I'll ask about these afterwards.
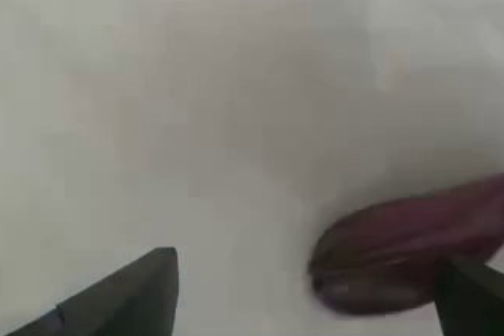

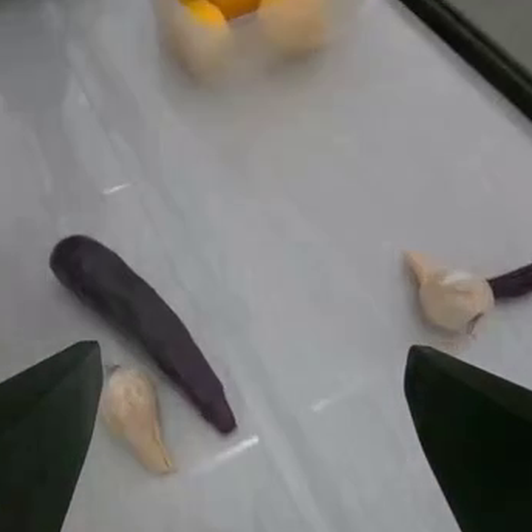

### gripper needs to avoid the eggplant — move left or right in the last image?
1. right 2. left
1

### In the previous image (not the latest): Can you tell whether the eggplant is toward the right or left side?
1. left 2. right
2

